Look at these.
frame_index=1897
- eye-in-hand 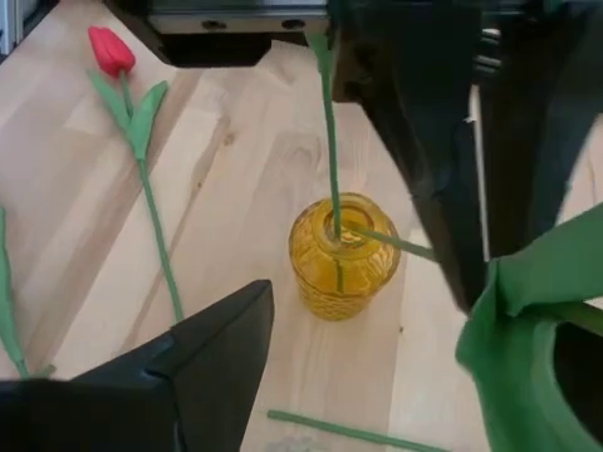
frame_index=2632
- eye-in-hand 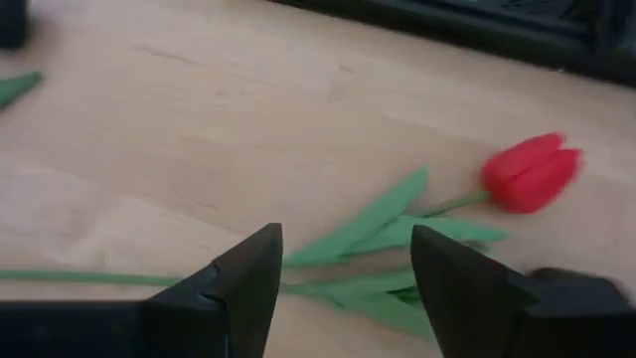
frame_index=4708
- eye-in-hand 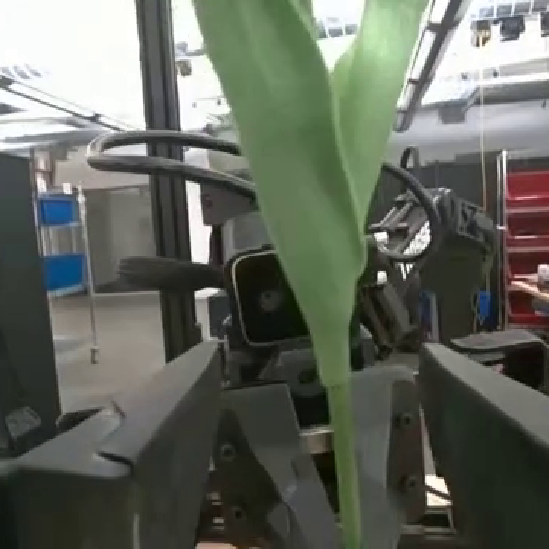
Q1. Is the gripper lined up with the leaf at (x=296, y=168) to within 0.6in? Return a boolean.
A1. False

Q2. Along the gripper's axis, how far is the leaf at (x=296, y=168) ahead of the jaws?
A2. 0.8in

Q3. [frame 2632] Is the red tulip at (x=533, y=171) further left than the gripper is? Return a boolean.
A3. False

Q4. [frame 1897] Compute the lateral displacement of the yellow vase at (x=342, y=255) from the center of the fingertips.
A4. Left: 0.7in

